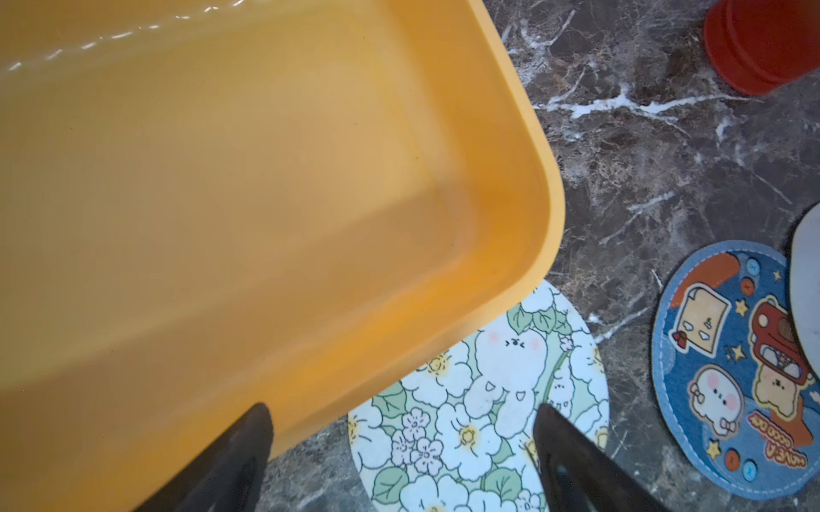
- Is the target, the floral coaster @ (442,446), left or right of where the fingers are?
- The lateral correction needed for the floral coaster @ (442,446) is to the right.
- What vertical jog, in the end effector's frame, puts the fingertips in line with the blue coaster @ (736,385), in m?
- The TCP, moving up or down in gripper coordinates to center on the blue coaster @ (736,385), needs to go 0.096m down.
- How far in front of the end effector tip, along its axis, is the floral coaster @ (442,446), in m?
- Along the gripper's pointing direction, the floral coaster @ (442,446) lies ahead of the fingertips by 0.051m.
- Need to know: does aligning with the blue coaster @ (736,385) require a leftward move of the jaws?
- No.
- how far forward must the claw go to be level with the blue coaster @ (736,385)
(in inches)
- In the gripper's forward direction, the gap from the tips to the blue coaster @ (736,385) measures 3.6in.
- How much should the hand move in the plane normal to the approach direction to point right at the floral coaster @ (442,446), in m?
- To line the gripper up with the floral coaster @ (442,446) in its own frame, it should move 0.025m to the right and 0.099m down.
